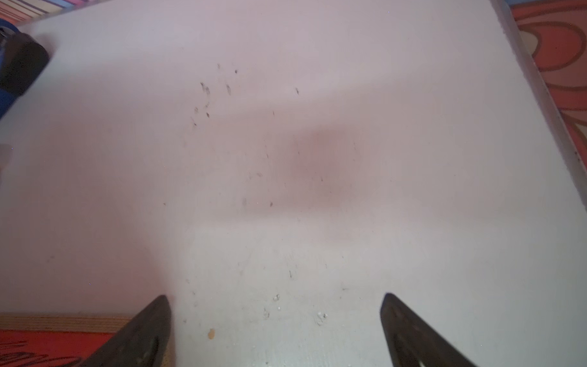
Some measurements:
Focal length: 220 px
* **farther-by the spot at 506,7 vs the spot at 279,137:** 6 centimeters.
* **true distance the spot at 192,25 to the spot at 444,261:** 35 centimeters.
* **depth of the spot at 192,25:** 25 centimeters.
